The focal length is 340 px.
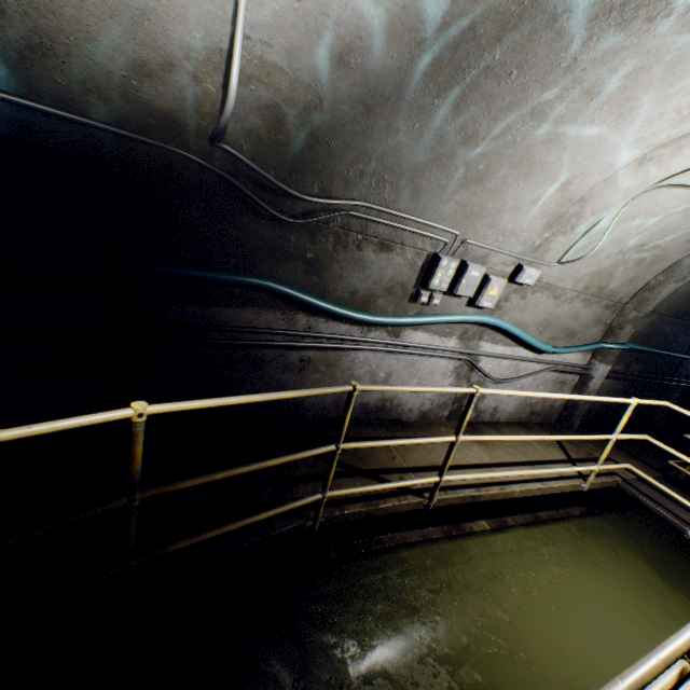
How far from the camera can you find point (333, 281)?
11.7 ft

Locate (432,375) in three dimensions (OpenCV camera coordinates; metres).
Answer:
(1.19, 0.42, 4.69)

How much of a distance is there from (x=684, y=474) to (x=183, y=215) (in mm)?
7791

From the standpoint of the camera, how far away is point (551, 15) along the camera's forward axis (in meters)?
2.04

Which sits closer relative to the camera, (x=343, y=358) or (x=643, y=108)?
(x=643, y=108)

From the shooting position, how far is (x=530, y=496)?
4.18 meters

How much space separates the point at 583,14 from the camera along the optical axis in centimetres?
203

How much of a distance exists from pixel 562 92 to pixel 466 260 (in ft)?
5.62

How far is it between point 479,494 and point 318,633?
2.02 meters

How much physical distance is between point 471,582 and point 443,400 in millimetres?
2154

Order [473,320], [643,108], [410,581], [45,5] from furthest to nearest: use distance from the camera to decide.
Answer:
[473,320] → [410,581] → [643,108] → [45,5]

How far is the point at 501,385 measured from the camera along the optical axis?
5.27 metres

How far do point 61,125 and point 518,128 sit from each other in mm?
3211

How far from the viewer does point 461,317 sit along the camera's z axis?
4.25 m

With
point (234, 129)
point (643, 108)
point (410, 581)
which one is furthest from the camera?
point (410, 581)

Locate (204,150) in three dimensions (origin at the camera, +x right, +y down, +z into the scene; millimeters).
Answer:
(-966, -1336, 2369)

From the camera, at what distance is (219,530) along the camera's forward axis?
2199mm

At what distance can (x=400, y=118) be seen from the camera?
8.71 ft

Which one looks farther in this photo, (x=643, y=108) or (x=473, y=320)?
(x=473, y=320)

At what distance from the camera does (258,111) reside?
2.32 meters

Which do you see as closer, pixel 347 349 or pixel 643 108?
pixel 643 108

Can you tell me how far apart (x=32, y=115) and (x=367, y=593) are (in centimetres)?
440

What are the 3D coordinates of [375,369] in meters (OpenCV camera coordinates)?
(0.38, 0.30, 4.29)
